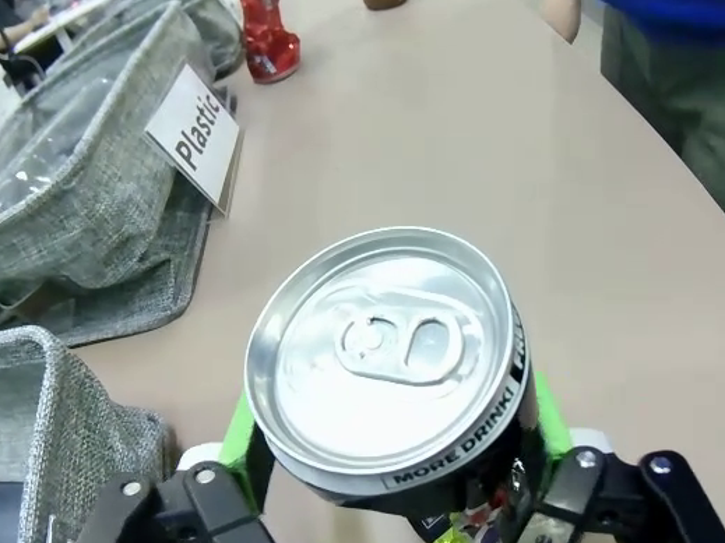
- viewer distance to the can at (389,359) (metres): 0.093
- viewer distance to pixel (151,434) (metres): 0.209
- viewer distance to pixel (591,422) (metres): 0.191
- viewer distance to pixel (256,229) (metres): 0.328
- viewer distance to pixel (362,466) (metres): 0.083
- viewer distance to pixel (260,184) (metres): 0.360
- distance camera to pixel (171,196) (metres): 0.320
